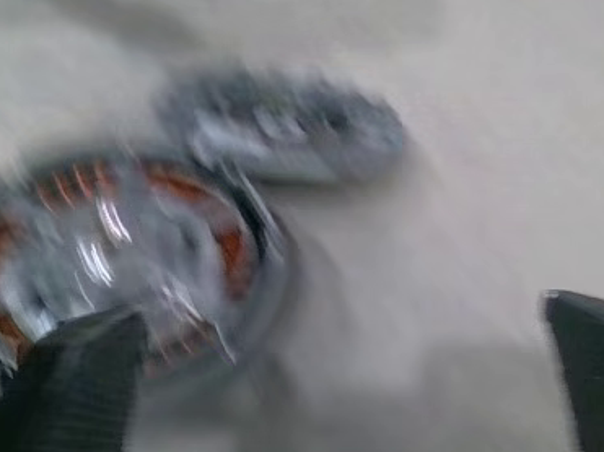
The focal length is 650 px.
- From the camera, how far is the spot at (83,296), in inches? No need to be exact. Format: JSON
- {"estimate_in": 7}
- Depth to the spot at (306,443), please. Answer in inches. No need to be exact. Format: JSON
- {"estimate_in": 7}
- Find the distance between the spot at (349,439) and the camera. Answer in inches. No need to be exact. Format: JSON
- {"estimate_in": 7}
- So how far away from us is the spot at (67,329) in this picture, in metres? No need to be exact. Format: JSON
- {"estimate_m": 0.09}
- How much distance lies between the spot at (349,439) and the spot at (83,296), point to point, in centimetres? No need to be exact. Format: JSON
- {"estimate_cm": 8}
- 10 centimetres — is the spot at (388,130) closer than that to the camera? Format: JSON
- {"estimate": false}
